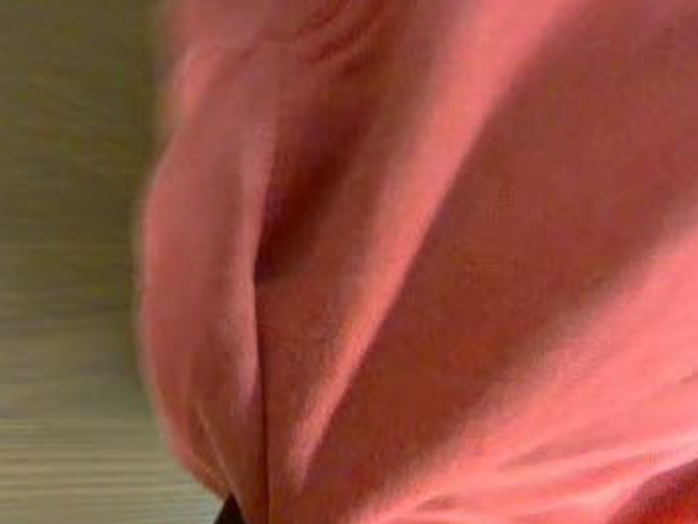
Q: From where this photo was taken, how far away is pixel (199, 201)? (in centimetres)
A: 11.0 cm.
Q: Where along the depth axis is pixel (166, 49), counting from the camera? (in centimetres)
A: 11.1 cm.
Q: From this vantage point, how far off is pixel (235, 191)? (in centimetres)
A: 11.1 cm.
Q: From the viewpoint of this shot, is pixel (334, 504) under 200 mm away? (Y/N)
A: Y.
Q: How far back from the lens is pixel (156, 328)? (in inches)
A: 4.5 in.
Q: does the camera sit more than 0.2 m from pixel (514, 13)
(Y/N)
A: N.
